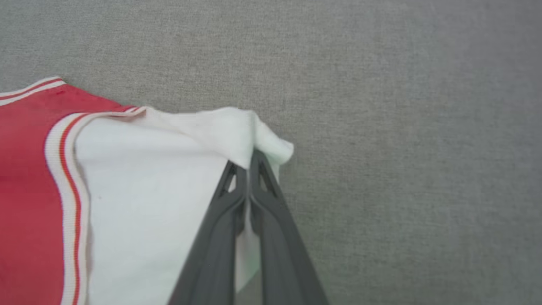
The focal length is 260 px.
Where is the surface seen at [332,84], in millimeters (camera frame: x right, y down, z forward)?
(42, -48, 182)

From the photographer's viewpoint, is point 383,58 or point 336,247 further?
point 383,58

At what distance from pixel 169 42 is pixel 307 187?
0.154 metres

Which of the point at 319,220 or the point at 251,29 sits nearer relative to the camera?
the point at 319,220

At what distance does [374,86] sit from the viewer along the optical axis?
0.183 m

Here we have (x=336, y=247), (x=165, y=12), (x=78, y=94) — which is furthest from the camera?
(x=165, y=12)

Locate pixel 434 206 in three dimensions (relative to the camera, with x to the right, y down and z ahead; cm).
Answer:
(9.8, 3.2, 16.2)

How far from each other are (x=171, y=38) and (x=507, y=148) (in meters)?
0.250

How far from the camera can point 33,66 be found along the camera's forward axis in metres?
0.189

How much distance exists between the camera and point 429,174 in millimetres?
167

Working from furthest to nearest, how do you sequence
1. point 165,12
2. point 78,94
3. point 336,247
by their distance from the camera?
point 165,12 → point 78,94 → point 336,247

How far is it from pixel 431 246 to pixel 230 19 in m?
0.210

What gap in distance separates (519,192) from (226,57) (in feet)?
0.696

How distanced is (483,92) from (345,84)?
0.096m

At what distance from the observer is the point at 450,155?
6.74 inches

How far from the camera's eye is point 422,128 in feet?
0.576

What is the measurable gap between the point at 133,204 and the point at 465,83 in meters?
0.234

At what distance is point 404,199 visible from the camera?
0.533 ft

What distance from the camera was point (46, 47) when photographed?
19.5cm

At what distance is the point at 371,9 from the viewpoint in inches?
8.10

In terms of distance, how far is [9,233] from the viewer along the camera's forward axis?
0.498 feet

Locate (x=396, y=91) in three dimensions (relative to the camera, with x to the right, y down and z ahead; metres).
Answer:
(0.086, -0.042, 0.183)
